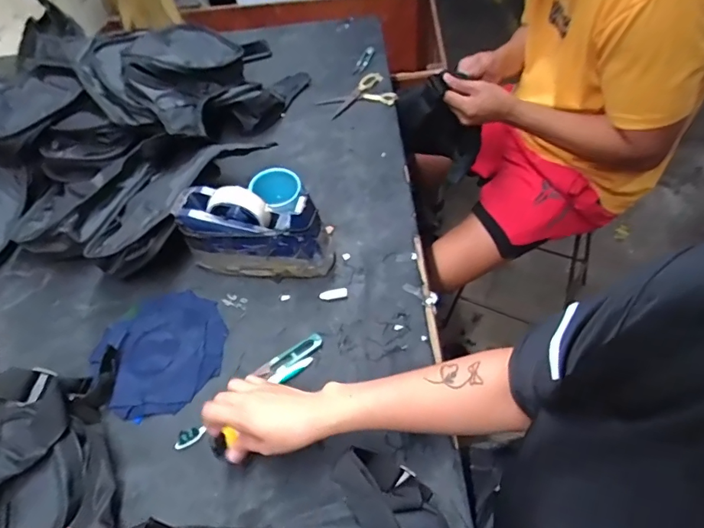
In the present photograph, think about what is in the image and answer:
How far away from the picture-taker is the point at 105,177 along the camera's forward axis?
2.479 ft

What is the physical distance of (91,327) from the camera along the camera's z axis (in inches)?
25.41

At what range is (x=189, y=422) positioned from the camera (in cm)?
54.7

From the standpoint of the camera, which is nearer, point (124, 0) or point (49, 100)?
point (49, 100)

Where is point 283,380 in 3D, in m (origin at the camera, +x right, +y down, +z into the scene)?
(-0.084, 0.143, 0.559)

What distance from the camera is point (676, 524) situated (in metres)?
0.20

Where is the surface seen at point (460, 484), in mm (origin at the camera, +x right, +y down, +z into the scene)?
(113, 230, 476)

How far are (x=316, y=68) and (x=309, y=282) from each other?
57.6cm

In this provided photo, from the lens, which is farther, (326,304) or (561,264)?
(561,264)

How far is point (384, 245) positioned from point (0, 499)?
0.54 m

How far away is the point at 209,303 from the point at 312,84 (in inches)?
22.46

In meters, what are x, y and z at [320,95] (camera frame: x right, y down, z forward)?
(-0.067, -0.359, 0.974)

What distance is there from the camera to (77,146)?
30.80 inches

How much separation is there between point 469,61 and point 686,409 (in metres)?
0.85

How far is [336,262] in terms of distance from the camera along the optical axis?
67.6cm

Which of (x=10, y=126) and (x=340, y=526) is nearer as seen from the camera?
(x=340, y=526)

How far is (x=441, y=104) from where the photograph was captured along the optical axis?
79.1 cm

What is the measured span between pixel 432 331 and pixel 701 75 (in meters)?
0.57

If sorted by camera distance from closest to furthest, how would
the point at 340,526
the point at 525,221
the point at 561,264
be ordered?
the point at 340,526
the point at 525,221
the point at 561,264

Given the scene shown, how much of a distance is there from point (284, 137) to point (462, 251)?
1.398 ft

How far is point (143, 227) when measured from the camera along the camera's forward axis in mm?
605

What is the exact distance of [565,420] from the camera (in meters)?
0.29

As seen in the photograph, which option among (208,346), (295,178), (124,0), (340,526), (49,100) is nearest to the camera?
(340,526)
